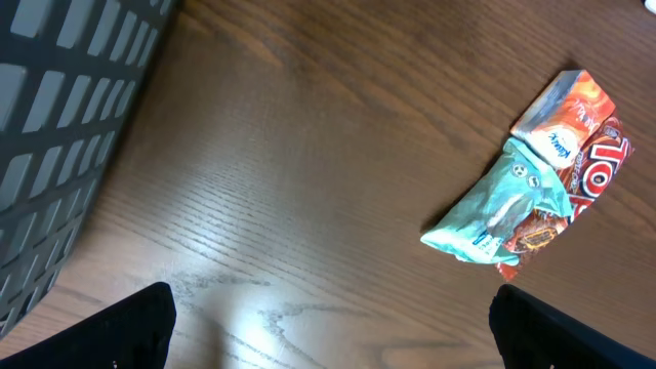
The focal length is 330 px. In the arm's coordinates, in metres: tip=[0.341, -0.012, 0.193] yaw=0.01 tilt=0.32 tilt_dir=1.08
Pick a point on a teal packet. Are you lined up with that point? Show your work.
Teal packet: at (520, 188)
Going straight down, the gripper lands at: (292, 182)
Error right in the picture ≈ 0.190 m
Error up in the picture ≈ 0.000 m
Picture right, in the arm's axes = (cos(yaw), sin(yaw)) = (cos(0.01), sin(0.01)) = (1.000, 0.010)
Picture up, in the arm's axes = (-sin(yaw), cos(yaw)) = (-0.010, 1.000)
Move = error right × picture right + error up × picture up = 0.190 × (1.000, 0.010) + 0.000 × (-0.010, 1.000) = (0.190, 0.002) m
Target = tip + move = (0.341, -0.012) + (0.190, 0.002) = (0.531, -0.010) m
Length of the move = √(0.190² + 0.002²) = 0.190 m
Lined up (within 0.02 m)? 0.190 ≥ 0.02, so no
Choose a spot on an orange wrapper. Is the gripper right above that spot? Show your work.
Orange wrapper: at (564, 117)
Going straight down, the gripper lands at: (292, 182)
Error right in the picture ≈ 0.227 m
Error up in the picture ≈ 0.061 m
Picture right, in the arm's axes = (cos(yaw), sin(yaw)) = (cos(0.01), sin(0.01)) = (1.000, 0.010)
Picture up, in the arm's axes = (-sin(yaw), cos(yaw)) = (-0.010, 1.000)
Move = error right × picture right + error up × picture up = 0.227 × (1.000, 0.010) + 0.061 × (-0.010, 1.000) = (0.226, 0.063) m
Target = tip + move = (0.341, -0.012) + (0.226, 0.063) = (0.567, 0.051) m
Length of the move = √(0.226² + 0.063²) = 0.235 m
Lined up (within 0.02 m)? 0.235 ≥ 0.02, so no
